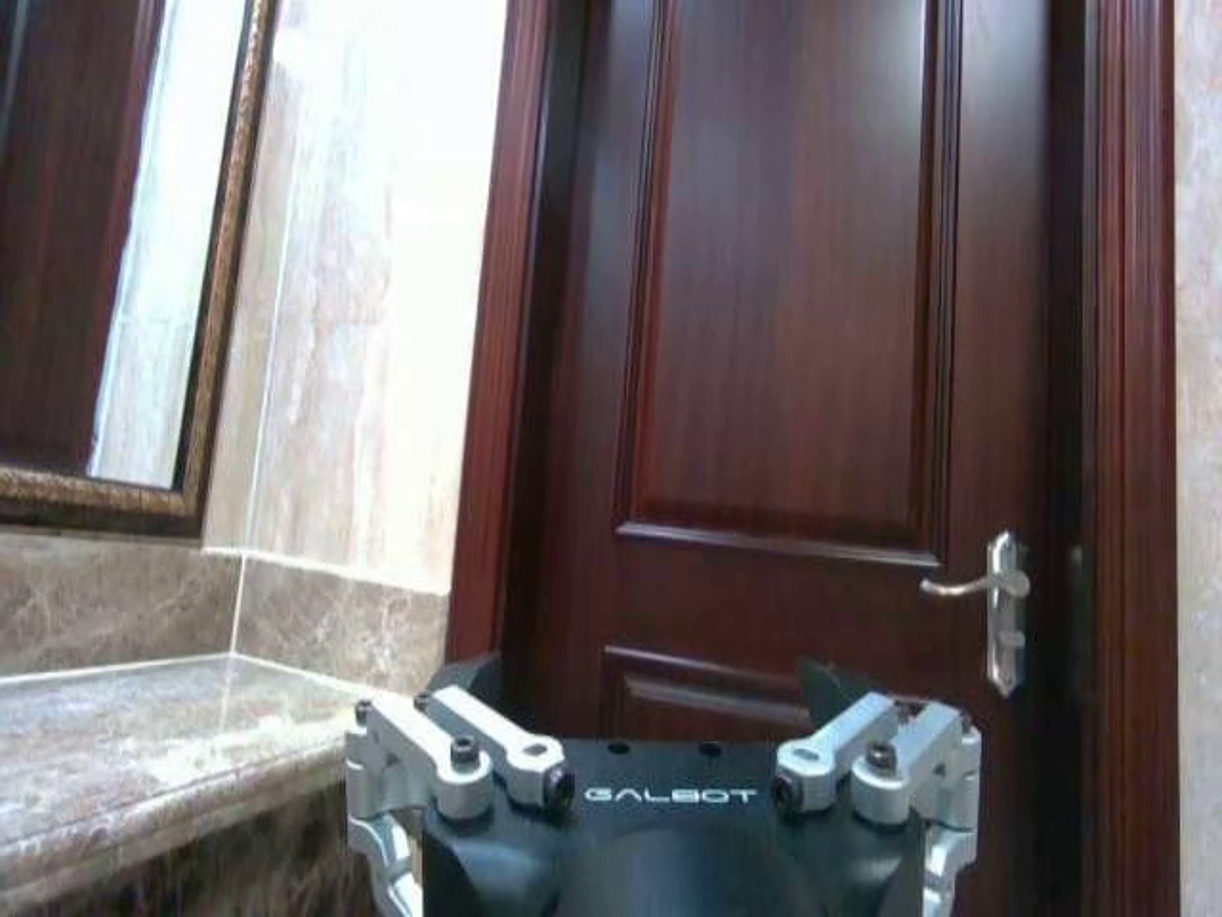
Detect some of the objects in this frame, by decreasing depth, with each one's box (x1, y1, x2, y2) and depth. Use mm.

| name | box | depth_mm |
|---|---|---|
| dark red wooden door | [508, 0, 1048, 913] | 881 |
| silver door handle | [920, 531, 1031, 697] | 743 |

